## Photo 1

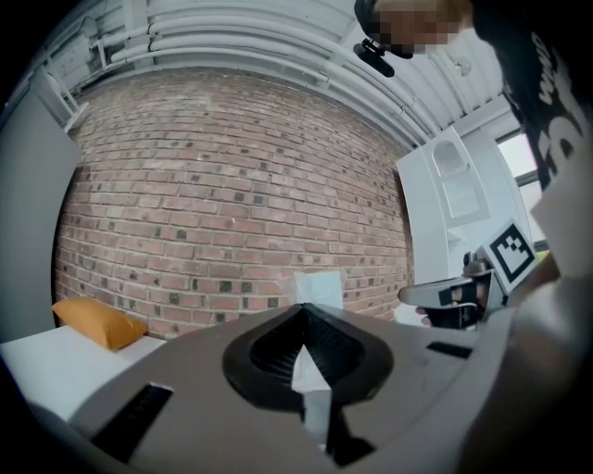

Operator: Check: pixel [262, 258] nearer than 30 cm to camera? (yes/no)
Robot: no
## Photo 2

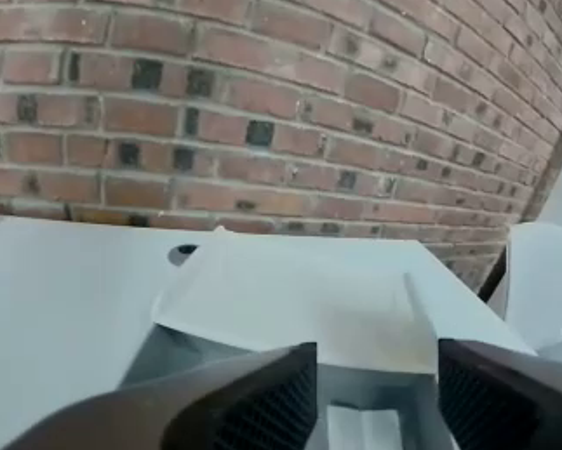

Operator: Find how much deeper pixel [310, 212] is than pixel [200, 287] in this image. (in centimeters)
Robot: 27.0
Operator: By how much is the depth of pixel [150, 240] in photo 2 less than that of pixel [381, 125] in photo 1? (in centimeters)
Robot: 79.7
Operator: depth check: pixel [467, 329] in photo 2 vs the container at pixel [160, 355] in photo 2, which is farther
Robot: pixel [467, 329] in photo 2
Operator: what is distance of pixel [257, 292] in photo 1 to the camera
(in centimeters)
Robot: 49.6
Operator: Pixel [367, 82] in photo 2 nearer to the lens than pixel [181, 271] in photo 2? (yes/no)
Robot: no
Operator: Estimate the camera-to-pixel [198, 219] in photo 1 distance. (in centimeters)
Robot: 46.3
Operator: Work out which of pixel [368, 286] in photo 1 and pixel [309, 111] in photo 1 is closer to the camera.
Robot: pixel [368, 286] in photo 1
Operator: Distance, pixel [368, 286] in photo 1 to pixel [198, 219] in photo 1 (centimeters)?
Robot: 86.7
